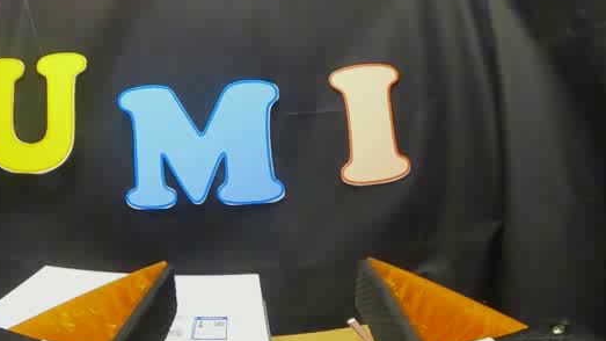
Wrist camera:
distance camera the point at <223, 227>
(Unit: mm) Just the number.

806

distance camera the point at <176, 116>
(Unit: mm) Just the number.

769

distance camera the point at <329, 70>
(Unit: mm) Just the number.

814

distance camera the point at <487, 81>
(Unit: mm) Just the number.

790

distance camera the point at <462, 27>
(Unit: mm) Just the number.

807

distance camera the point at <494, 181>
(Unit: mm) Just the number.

807

